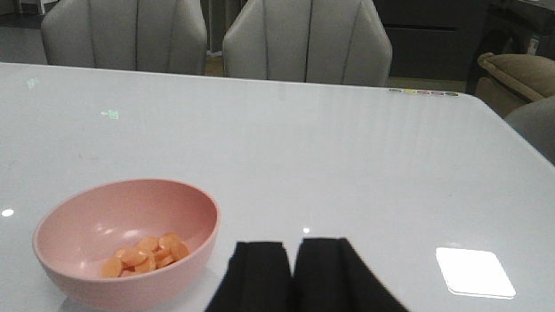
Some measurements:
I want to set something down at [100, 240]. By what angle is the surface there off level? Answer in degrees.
about 65°
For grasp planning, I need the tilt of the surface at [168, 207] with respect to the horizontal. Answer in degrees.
about 63°
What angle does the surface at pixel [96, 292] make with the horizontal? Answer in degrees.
about 76°
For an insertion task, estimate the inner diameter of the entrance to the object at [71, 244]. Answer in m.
about 0.126 m
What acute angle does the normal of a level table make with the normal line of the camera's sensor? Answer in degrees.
about 64°
